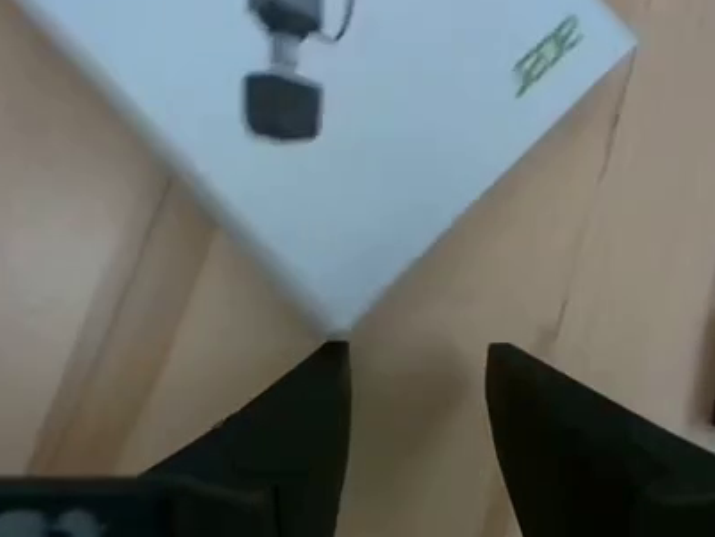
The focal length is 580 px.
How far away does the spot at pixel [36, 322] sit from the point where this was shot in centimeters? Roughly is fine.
About 10 centimetres
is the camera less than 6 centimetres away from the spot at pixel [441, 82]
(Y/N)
N
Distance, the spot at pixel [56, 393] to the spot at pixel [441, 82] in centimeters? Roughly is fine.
About 9 centimetres
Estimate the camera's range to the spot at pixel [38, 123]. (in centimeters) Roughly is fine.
About 10 centimetres
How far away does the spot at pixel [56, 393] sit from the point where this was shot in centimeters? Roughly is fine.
About 10 centimetres
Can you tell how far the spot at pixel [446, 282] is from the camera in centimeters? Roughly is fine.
About 11 centimetres
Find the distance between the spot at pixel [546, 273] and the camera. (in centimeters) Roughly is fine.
About 11 centimetres
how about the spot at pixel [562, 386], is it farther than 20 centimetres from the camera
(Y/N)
N
